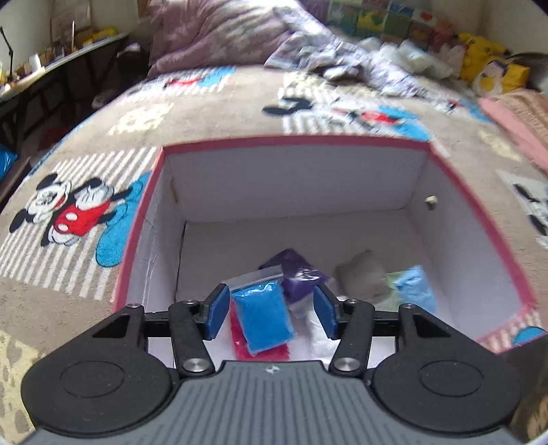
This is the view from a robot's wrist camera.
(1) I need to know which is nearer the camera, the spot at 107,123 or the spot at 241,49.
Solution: the spot at 107,123
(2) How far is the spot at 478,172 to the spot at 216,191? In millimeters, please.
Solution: ~511 millimeters
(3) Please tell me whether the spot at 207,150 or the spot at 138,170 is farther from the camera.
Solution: the spot at 138,170
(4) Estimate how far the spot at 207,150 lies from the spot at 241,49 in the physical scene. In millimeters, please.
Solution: ~798 millimeters
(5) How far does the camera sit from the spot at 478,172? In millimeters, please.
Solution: ~393 millimeters
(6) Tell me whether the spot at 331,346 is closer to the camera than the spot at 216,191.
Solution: yes
